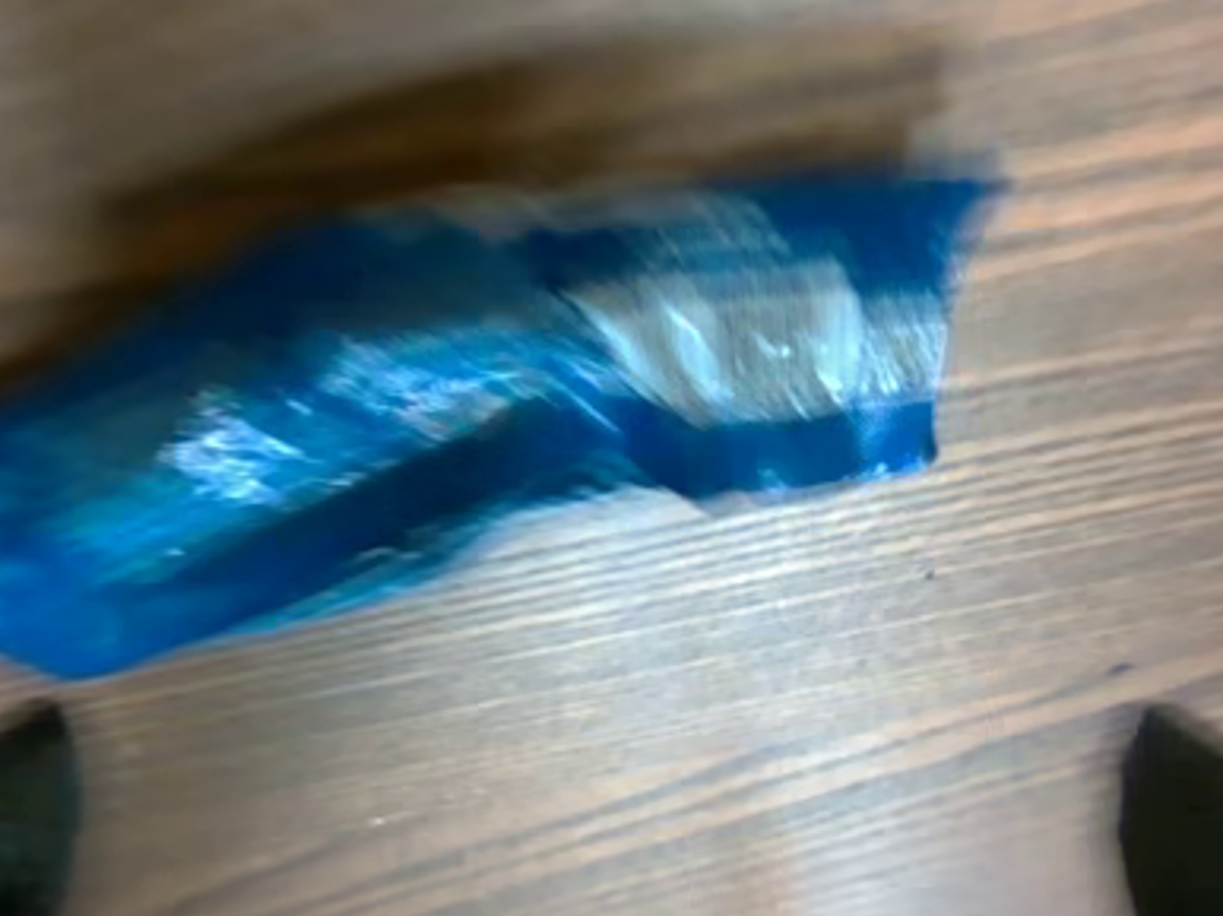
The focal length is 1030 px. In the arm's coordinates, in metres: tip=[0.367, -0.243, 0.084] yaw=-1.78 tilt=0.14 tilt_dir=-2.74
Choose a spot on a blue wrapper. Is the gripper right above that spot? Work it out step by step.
Blue wrapper: at (457, 362)
Where the gripper would land: (546, 434)
Offset right in the image ~ -0.011 m
Offset up in the image ~ 0.010 m
Image right, in the arm's axes = (cos(yaw), sin(yaw)) = (cos(-1.78), sin(-1.78)) = (-0.208, -0.978)
Image up, in the arm's axes = (-sin(yaw), cos(yaw)) = (0.978, -0.208)
Move = offset right * image right + offset up * image up = -0.011 * (-0.208, -0.978) + 0.010 * (0.978, -0.208) = (0.012, 0.009) m
New position = tip + move = (0.367, -0.243) + (0.012, 0.009) = (0.379, -0.234) m
Length of the move = sqrt(0.012**2 + 0.009**2) = 0.015 m
Lined up (within 0.02 m)? 0.015 < 0.02, so yes
